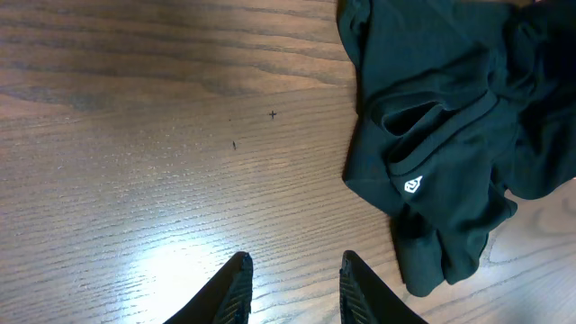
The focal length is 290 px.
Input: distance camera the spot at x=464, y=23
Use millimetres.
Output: About 290 mm.
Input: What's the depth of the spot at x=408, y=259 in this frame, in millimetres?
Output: I'd say 266 mm.
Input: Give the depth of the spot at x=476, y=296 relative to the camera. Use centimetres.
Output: 33 cm, roughly.
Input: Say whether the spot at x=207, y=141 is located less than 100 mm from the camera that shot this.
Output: No
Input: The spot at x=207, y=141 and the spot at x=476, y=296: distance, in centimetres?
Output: 34 cm
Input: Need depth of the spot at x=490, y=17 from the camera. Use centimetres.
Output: About 31 cm.
